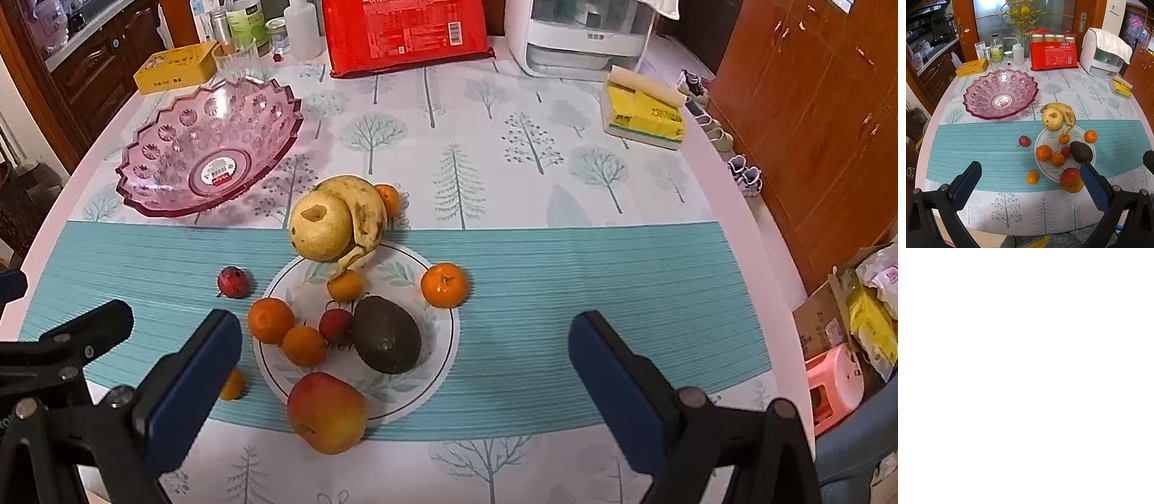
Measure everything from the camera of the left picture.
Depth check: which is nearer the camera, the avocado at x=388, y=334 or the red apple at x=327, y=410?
red apple
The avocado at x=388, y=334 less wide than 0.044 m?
No.
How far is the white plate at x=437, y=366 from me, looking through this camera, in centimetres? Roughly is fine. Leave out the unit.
34
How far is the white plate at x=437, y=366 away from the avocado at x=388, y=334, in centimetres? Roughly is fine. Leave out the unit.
6
